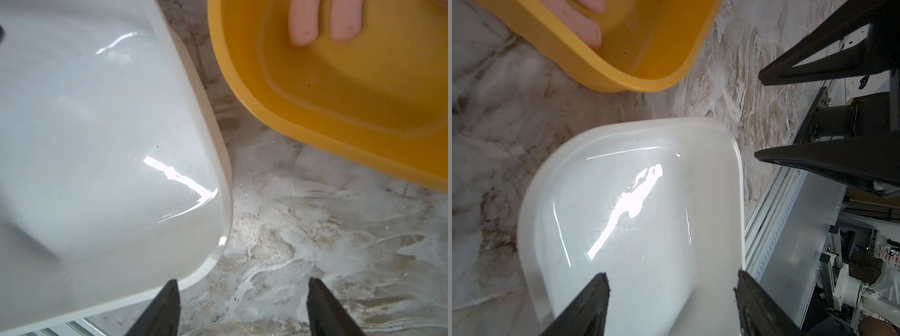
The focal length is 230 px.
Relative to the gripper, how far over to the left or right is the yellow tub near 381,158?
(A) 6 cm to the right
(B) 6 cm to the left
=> A
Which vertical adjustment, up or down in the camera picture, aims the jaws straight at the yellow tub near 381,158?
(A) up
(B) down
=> A
